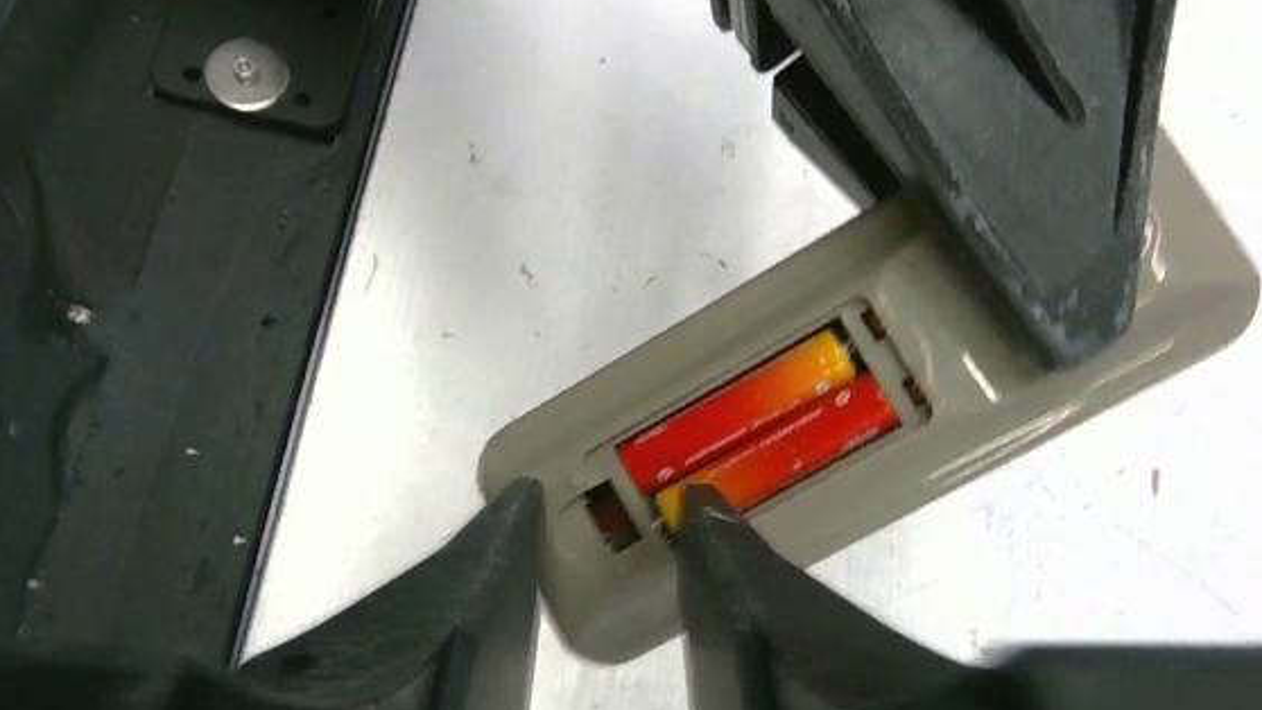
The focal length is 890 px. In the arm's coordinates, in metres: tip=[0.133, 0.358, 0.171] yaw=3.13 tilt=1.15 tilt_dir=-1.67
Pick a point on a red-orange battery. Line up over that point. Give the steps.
Red-orange battery: at (853, 414)
Going straight down, the gripper lands at: (608, 507)
Gap right in the picture ≈ 0.036 m
Gap up in the picture ≈ 0.013 m
Picture right, in the arm's axes = (cos(yaw), sin(yaw)) = (cos(3.13), sin(3.13)) = (-1.000, 0.012)
Picture up, in the arm's axes = (-sin(yaw), cos(yaw)) = (-0.012, -1.000)
Move = gap right × picture right + gap up × picture up = 0.036 × (-1.000, 0.012) + 0.013 × (-0.012, -1.000) = (-0.036, -0.013) m
Target = tip + move = (0.133, 0.358) + (-0.036, -0.013) = (0.097, 0.345) m
Distance to move = √((-0.036)² + (-0.013)²) = 0.038 m
Lined up before the move (within 0.02 m)? 0.038 ≥ 0.02, so no
